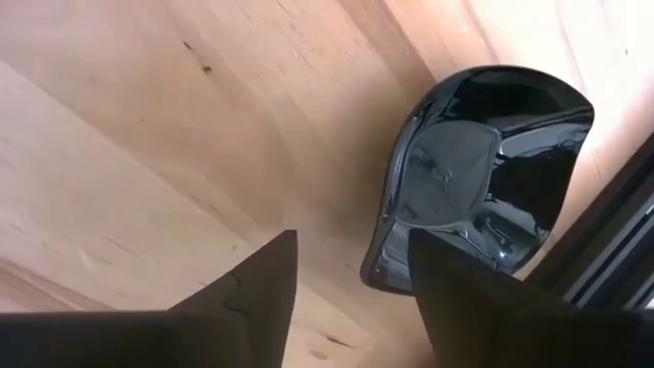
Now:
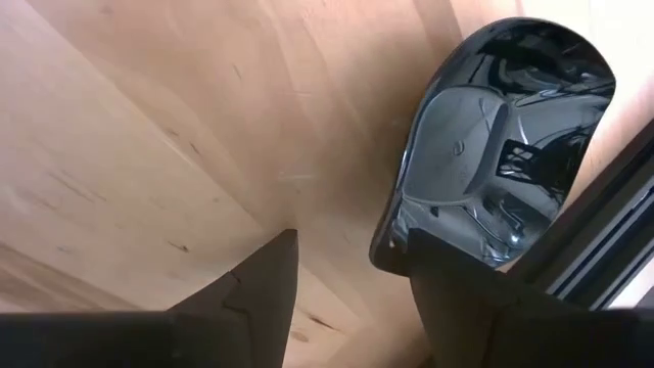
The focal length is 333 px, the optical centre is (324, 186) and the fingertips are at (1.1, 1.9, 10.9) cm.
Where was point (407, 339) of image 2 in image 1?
[423, 356]
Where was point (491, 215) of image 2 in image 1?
[480, 233]
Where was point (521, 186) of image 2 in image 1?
[507, 206]
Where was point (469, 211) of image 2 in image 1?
[460, 232]
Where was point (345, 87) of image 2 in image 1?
[333, 141]
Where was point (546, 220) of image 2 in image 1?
[531, 235]
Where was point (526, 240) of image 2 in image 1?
[514, 255]
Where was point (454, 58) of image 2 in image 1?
[427, 100]
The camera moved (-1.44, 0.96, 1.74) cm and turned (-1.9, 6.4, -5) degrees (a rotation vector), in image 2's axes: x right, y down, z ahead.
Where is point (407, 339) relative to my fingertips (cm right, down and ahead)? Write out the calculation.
Match in image 1: (423, 356)
Lens distortion: small
Corrected for the turn = (423, 356) rotated by (1.9, -6.4, 5) degrees = (368, 345)
Parallax in x = 368 - 407 = -39 px
Pixels from centre = 368 - 324 = 44 px
Depth = (focal length × move right - pixels from centre × move ahead) / parallax = (333 × (-1.44) - 44 × 1.74) / (-39) = (-479.52 - 76.56) / (-39) = -556.08 / (-39) = 14.3 cm
Right of the camera = (x - centre x) × depth / focal length = (407 - 324) × 14.3 / 333 = 3.6 cm
Down from the camera = (y - centre y) × depth / focal length = (339 - 186) × 14.3 / 333 = 6.6 cm
Offset = (right, down, depth) - fingertips = (3.6, 6.6, 14.3) - (1.1, 1.9, 10.9) = (2.5, 4.7, 3.4) cm
Is that point where the fingertips would close? no
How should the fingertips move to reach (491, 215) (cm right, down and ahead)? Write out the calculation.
Match in image 1: (480, 233)
Lens distortion: small
Corrected for the turn = (480, 233) rotated by (1.9, -6.4, 5) degrees = (432, 231)
Parallax in x = 432 - 491 = -59 px
Pixels from centre = 432 - 324 = 108 px
Depth = (focal length × move right - pixels from centre × move ahead) / parallax = (333 × (-1.44) - 108 × 1.74) / (-59) = (-479.52 - 187.92) / (-59) = -667.44 / (-59) = 11.3 cm
Right of the camera = (x - centre x) × depth / focal length = (491 - 324) × 11.3 / 333 = 5.7 cm
Down from the camera = (y - centre y) × depth / focal length = (215 - 186) × 11.3 / 333 = 1.0 cm
Offset = (right, down, depth) - fingertips = (5.7, 1.0, 11.3) - (1.1, 1.9, 10.9) = (4.6, -0.9, 0.4) cm
Is that point where the fingertips would close? maybe
